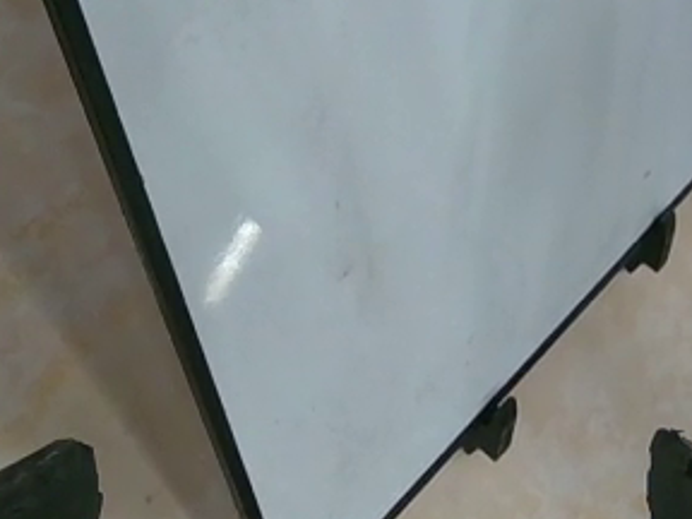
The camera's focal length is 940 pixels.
[request] From the camera's viewpoint, is point (532, 205) closer in than point (191, 253)? (yes/no)
[reply] no
[request] How much greater is the camera distance to point (546, 118) than to point (448, 63)? Use metres. Digits only.
[reply] 0.060
[request] Can you tell how far point (258, 344) is from the camera? Use metres. Digits only.
[reply] 0.268
[request] How far does point (140, 325) lie from the point of view of this shot? Use metres. Digits only.
[reply] 0.345
